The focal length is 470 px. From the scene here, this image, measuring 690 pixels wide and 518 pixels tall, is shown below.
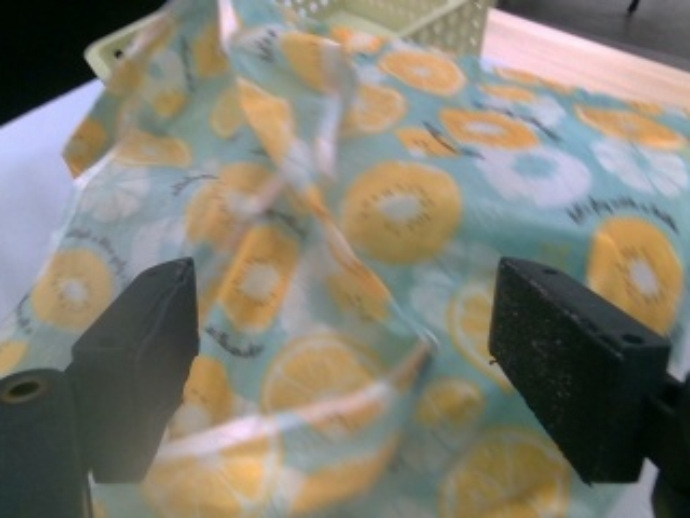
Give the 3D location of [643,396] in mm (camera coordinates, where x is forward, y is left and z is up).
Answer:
(71, -42, -20)

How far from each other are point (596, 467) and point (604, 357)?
1.8cm

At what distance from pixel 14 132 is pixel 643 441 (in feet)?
1.947

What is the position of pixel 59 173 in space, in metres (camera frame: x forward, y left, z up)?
(0.421, 0.271, 0.081)

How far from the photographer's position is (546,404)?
0.083 meters

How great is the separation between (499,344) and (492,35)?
0.480 meters

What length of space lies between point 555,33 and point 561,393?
50.8 centimetres

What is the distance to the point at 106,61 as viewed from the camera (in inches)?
15.05

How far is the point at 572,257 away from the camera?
0.598 feet

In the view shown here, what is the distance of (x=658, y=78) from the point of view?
0.427 meters

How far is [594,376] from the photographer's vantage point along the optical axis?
2.86 inches

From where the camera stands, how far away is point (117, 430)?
67 millimetres

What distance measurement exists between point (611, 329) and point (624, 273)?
0.128m

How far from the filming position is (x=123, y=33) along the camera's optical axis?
399 millimetres

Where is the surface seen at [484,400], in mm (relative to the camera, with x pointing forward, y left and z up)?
(174, -50, -51)

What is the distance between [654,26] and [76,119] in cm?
174.3

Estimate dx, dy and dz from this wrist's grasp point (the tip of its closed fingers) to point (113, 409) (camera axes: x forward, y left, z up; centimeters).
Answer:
(-4.7, 3.2, -1.6)

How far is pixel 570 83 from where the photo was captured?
0.434 m

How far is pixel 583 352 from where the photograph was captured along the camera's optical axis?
0.075 m
